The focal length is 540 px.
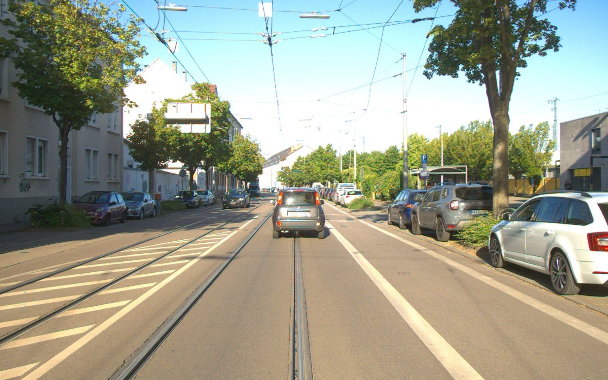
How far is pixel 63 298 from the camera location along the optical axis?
7.82 meters

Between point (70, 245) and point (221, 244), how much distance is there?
13.9 ft

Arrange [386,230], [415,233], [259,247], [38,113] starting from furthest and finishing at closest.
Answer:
[38,113], [386,230], [415,233], [259,247]

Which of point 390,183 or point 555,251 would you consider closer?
point 555,251

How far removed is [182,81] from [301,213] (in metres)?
62.0

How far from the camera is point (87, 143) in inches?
1242

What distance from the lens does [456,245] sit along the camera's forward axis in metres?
14.2

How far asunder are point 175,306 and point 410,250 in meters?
7.83

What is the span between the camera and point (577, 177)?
46.2 m

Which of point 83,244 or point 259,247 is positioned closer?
point 259,247

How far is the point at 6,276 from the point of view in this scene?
9813 millimetres

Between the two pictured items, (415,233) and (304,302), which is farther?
(415,233)

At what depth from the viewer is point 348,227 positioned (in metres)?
21.6

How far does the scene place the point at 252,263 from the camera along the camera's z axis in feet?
36.4

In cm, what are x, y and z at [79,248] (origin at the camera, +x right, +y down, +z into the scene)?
(-582, 145, 1415)

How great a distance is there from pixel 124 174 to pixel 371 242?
27079mm

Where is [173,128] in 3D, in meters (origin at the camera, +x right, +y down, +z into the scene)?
(-8.42, -3.75, 35.00)

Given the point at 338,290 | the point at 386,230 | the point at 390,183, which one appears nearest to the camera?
the point at 338,290

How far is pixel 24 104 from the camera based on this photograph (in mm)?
24240

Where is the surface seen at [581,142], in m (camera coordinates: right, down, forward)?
(23.24, -3.82, 45.20)

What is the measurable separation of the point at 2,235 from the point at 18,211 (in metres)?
5.37

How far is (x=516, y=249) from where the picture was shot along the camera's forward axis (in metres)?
9.77

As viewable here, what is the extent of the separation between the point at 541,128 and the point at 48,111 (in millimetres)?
52081
